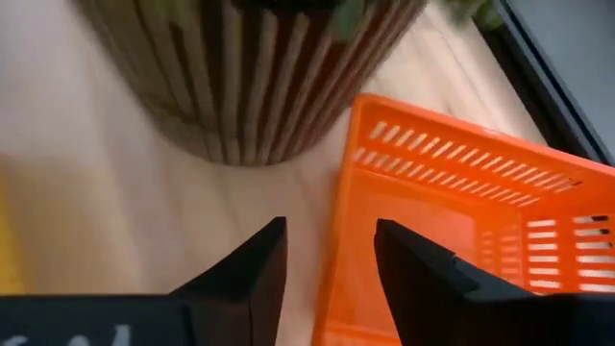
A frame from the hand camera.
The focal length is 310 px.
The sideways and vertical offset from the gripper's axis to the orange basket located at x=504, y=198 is 109mm to the right and 23mm down.
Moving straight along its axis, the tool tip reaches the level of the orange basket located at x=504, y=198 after 74mm.
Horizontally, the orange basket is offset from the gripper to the right.
